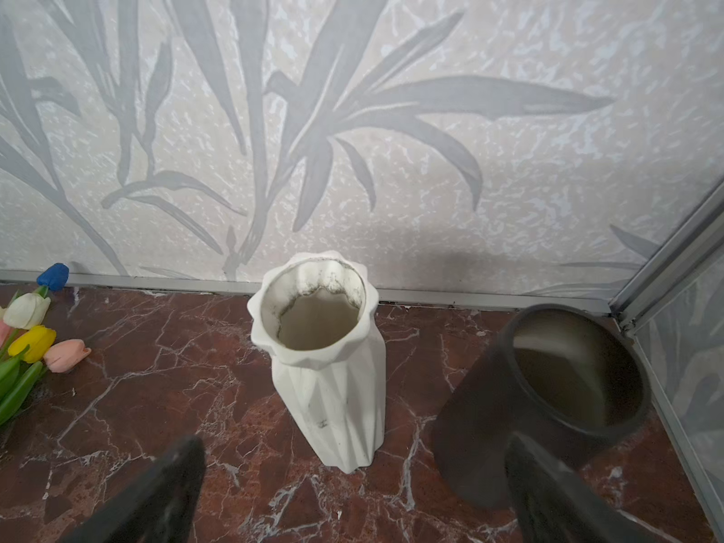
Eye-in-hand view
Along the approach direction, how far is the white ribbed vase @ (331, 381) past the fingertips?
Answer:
Approximately 6.4 centimetres
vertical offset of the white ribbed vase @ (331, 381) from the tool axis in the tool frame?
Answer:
Down 3.8 centimetres
